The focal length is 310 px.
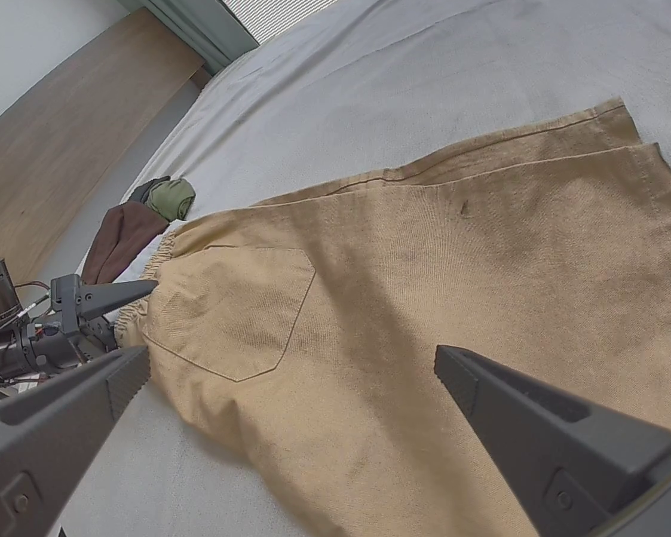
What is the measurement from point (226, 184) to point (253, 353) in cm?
31.7

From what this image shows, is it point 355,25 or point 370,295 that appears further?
point 355,25

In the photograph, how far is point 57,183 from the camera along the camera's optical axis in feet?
2.23

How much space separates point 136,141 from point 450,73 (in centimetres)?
106.5

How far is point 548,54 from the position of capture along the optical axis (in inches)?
8.61

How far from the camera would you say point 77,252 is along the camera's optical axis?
75.0 cm

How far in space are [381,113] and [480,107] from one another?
114mm

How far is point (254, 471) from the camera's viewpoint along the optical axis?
0.661 ft

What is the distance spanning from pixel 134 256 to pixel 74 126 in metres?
0.72

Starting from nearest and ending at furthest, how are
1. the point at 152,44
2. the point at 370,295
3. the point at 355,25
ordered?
the point at 370,295
the point at 355,25
the point at 152,44

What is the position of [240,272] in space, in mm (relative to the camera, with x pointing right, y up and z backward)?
(-84, -5, -271)

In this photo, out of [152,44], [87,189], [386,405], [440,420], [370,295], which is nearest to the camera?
[440,420]

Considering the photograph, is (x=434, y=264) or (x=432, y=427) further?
(x=434, y=264)

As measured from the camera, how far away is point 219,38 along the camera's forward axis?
985 mm

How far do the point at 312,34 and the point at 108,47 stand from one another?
818mm

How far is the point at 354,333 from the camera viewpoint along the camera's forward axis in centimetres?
21.1

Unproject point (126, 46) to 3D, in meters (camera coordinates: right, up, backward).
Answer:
(-0.798, 0.819, -0.816)

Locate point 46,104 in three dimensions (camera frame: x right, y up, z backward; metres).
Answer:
(-0.906, 0.469, -0.622)

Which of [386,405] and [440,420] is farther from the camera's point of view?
[386,405]

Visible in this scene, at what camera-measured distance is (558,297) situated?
15.3 cm

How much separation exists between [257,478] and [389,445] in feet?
0.33

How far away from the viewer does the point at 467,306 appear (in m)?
0.18

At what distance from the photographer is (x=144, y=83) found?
35.22 inches
